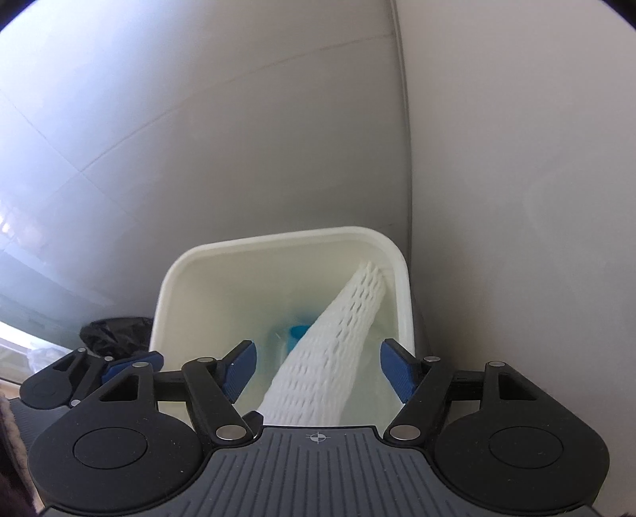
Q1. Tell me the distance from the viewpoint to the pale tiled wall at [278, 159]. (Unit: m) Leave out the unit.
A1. 0.264

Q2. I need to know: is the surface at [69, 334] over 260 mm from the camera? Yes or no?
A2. Yes

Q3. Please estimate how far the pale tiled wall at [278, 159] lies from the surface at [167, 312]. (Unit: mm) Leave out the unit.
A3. 167

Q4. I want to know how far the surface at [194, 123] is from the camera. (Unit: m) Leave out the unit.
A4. 0.210

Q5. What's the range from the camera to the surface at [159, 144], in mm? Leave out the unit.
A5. 217

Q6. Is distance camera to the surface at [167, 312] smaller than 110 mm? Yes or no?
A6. No

